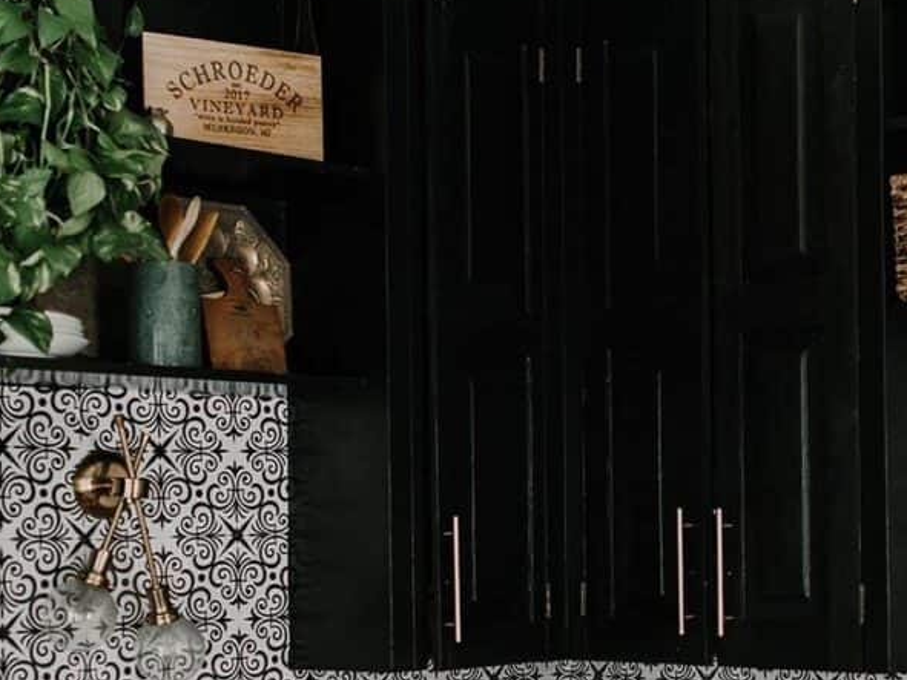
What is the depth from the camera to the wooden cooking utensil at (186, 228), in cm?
294.9
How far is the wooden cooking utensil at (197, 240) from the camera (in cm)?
297.1
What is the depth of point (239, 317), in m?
3.06
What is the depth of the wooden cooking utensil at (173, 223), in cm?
296.5
